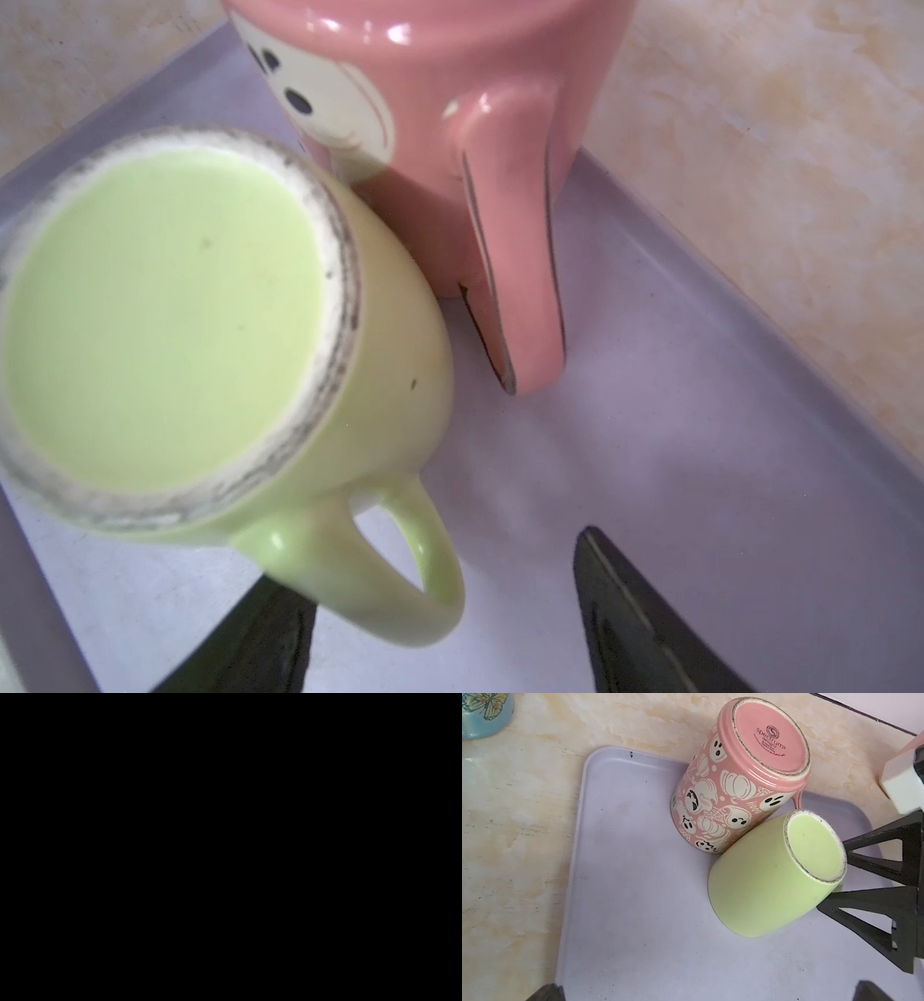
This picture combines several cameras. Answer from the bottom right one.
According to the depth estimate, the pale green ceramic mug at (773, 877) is 21.9 cm from the camera.
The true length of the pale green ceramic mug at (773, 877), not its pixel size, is 11.8 cm.
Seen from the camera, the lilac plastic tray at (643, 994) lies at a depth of 22.2 cm.
